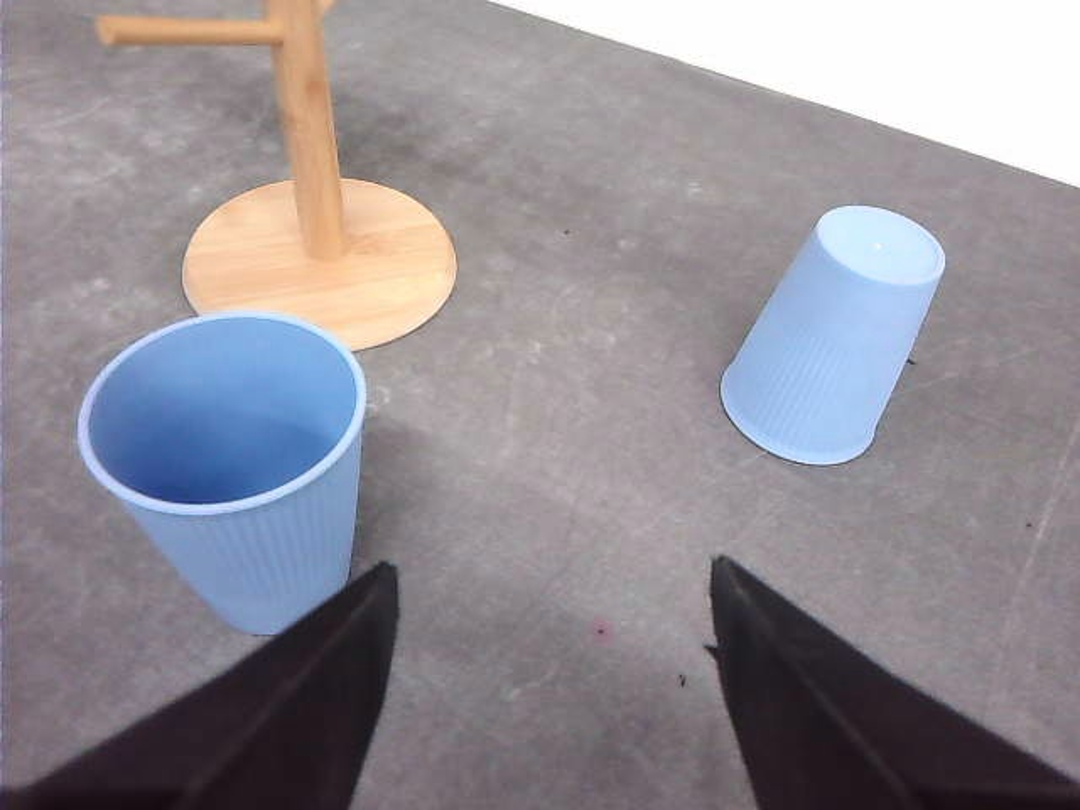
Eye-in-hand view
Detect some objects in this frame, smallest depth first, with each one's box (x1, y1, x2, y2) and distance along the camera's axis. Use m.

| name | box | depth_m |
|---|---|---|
| blue plastic cup | [78, 312, 366, 634] | 0.298 |
| blue plastic cup | [721, 206, 945, 464] | 0.356 |
| wooden mug rack | [98, 0, 456, 349] | 0.439 |

